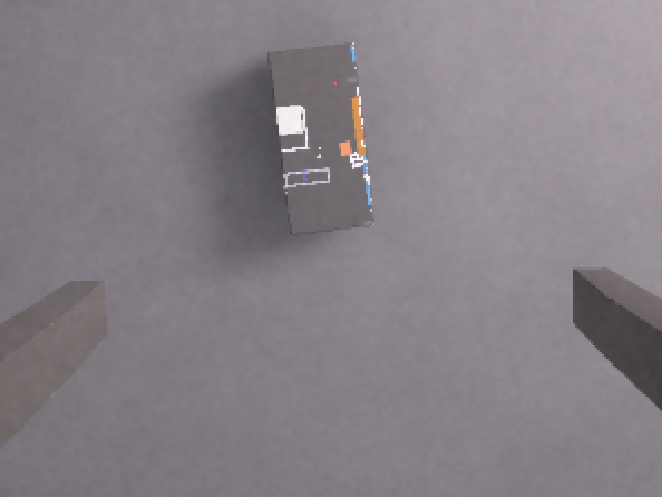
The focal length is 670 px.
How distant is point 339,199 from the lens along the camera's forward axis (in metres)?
0.389

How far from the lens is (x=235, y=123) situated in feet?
1.379

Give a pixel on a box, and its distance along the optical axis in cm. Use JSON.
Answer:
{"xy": [322, 139], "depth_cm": 38.0}

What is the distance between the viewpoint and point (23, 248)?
437 millimetres

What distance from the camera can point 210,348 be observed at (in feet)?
1.504

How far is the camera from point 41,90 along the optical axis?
0.411 metres

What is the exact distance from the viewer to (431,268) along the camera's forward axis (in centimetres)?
45.0

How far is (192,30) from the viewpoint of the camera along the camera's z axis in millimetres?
404

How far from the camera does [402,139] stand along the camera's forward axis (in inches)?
16.80
